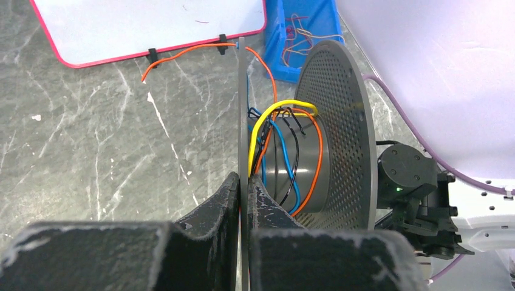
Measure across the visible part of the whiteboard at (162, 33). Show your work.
Physical span ≈ 37.6 cm
Edges: (46, 33), (250, 33)
Span in pixels = 250 − 46 = 204 px
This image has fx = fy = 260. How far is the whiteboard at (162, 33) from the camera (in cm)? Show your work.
Distance = focal length × physical span / span in pixels = 260 × 37.6 / 204 = 47.9 cm
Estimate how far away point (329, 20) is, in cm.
61.6
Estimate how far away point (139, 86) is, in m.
0.50
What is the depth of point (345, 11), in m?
0.82
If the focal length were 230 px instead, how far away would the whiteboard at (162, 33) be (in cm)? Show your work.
Distance = focal length × physical span / span in pixels = 230 × 37.6 / 204 = 42.4 cm
